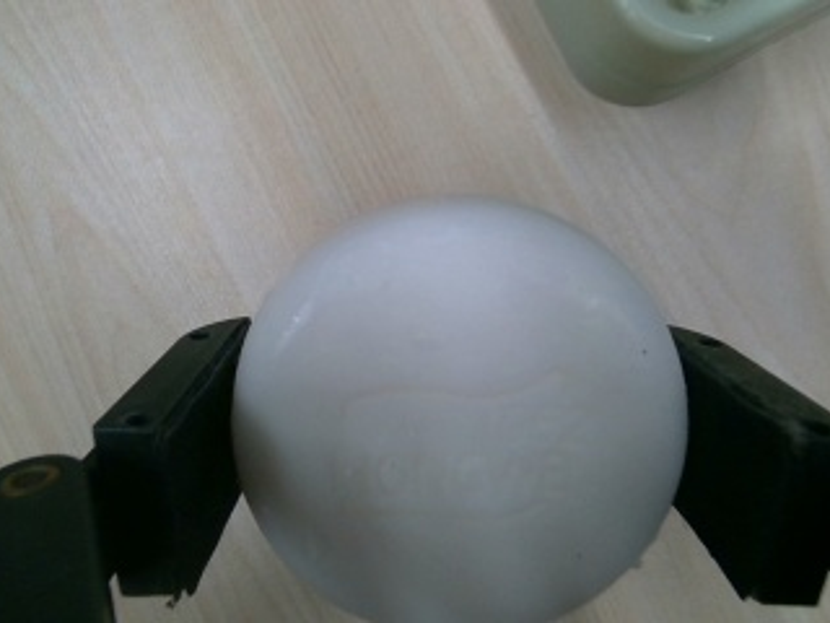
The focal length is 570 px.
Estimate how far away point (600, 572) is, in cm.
7.2
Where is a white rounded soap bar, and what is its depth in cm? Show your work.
Location: (460, 414)
Opposite edges: (234, 410), (683, 410)
Apparent span = 683 − 234 = 449 px
Actual span ≈ 5.9 cm
Depth = focal length × actual span ÷ apparent span = 570 × 5.9 ÷ 449 = 7.5 cm
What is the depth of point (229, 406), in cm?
8.3
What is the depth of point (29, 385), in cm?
16.5
